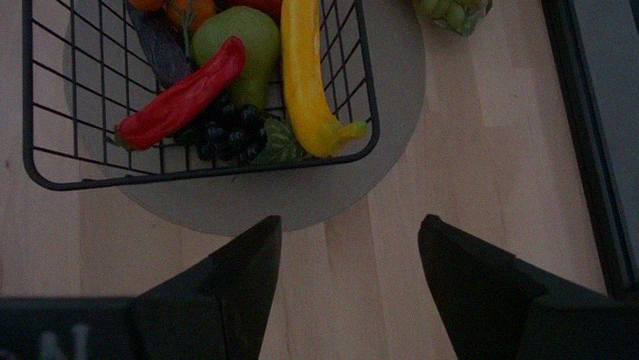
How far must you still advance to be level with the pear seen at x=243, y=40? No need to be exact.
It's 20 cm.
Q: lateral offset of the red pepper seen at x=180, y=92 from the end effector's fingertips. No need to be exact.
Just about 12 cm left.
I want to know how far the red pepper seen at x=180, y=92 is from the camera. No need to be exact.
26 cm, roughly.
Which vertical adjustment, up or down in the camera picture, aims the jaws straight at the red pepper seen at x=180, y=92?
That's a move up.
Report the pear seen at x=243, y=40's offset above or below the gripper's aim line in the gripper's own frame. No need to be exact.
7 cm up in the tool frame.
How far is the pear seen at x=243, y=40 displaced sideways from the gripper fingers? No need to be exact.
8 cm left, approximately.
